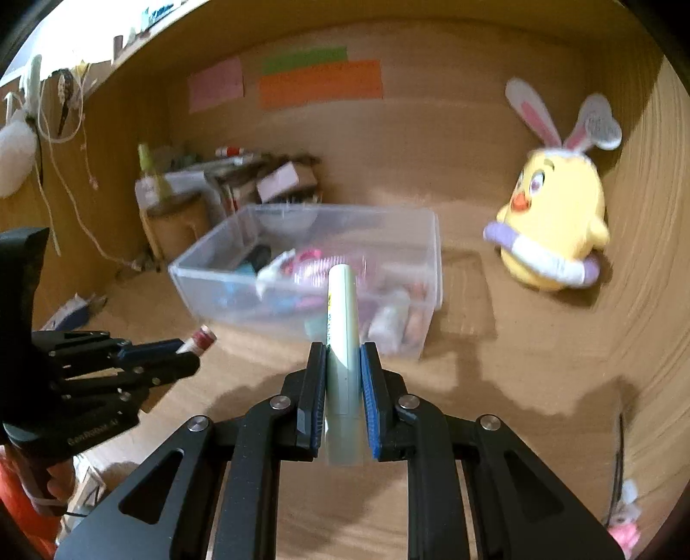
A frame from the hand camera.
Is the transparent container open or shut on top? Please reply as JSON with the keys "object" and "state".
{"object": "transparent container", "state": "open"}
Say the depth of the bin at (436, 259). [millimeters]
Roughly 216 mm
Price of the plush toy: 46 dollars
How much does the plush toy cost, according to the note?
46 dollars
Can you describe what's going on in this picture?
A black gripper holds a pale tube upright over a wooden-looking surface, with a second black robotic gripper at the left holding a small item. Behind them are a clear container of assorted items, a cluttered pile of things, and a yellow chick plush with bunny ears. Pink, green and orange strips are stuck to the back wall.
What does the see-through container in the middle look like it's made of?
It appears to be made of clear plastic.
